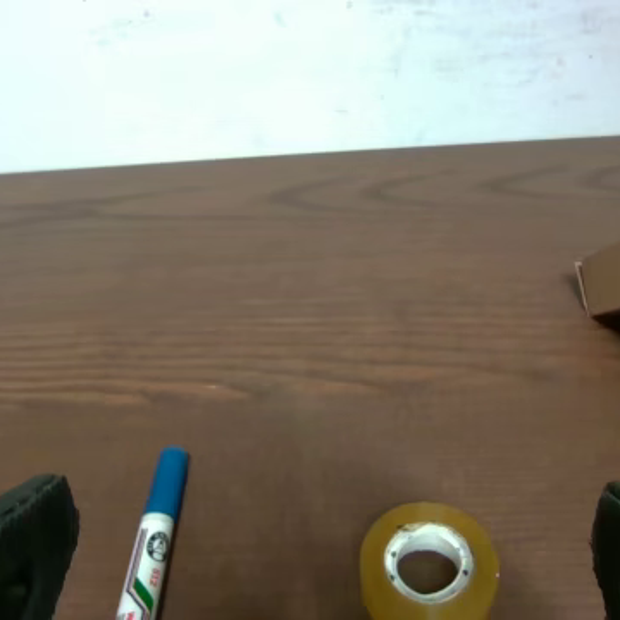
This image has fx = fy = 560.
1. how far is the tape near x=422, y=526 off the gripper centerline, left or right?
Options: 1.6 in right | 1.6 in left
1.6 in right
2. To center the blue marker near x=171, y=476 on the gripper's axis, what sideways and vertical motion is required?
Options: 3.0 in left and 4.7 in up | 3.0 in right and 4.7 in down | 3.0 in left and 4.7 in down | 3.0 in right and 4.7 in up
3.0 in left and 4.7 in down
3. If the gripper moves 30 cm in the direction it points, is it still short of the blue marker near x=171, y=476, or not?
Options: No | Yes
No
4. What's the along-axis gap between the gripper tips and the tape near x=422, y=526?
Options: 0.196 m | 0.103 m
0.103 m
